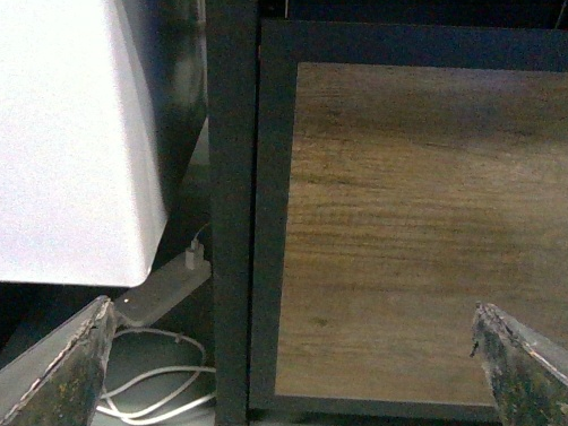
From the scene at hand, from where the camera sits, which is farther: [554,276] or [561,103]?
[554,276]

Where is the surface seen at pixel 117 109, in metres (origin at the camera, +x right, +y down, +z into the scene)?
(-0.117, -0.073, 0.309)

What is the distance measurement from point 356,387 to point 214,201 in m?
0.313

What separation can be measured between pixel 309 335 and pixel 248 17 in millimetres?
331

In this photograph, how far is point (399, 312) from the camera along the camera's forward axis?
18.72 inches

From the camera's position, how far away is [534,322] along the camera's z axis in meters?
0.479

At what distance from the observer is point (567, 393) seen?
2.98 inches

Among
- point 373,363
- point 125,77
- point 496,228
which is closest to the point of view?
point 125,77

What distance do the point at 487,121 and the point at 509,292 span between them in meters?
0.188

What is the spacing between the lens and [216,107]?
0.349m

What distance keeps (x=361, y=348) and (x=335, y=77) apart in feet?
1.008

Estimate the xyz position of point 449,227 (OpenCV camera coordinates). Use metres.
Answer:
(0.149, 0.013, 0.417)

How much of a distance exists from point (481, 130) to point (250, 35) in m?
0.196

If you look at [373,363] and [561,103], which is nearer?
[561,103]

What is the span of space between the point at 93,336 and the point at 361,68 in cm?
30.3

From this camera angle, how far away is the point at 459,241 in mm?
425

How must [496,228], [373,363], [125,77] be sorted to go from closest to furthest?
[125,77]
[496,228]
[373,363]

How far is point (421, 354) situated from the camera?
513mm

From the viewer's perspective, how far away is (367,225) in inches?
16.34

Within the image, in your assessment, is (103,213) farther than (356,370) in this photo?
No

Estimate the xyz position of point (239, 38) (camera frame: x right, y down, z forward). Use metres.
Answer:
(-0.033, -0.126, 0.325)

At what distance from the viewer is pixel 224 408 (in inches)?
23.05

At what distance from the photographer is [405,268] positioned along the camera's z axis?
0.442 m
